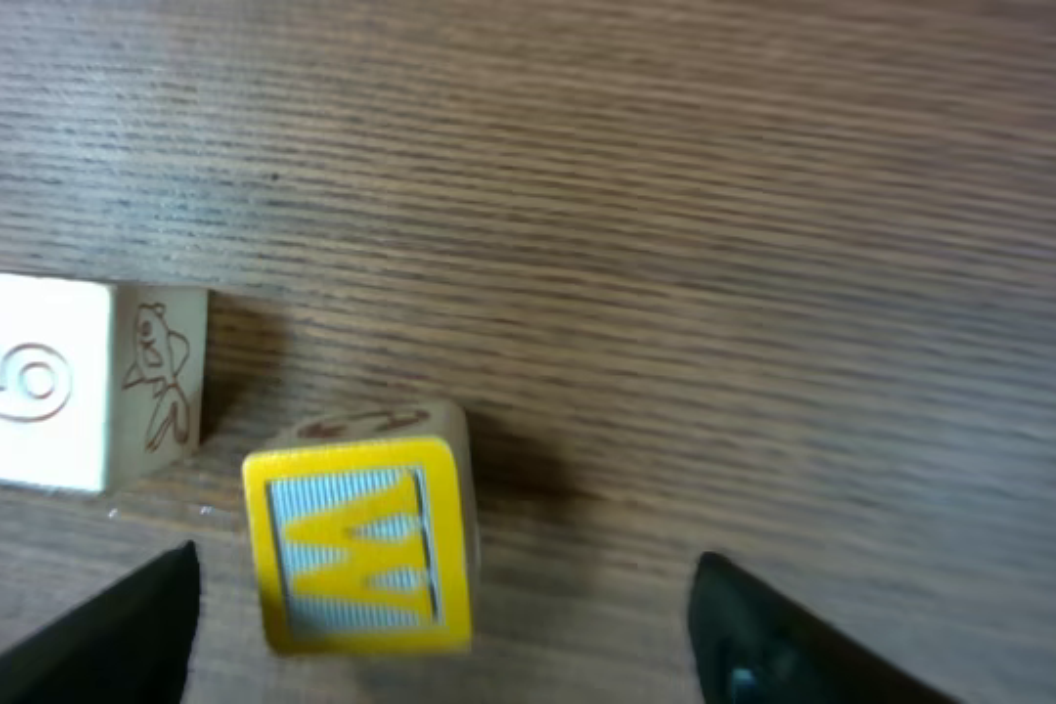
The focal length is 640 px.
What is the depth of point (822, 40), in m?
0.105
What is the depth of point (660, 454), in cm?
11.1
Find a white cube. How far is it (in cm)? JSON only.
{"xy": [61, 403], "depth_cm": 8.9}
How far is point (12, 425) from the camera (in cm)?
9.0
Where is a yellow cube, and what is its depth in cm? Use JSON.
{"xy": [360, 499], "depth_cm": 8.3}
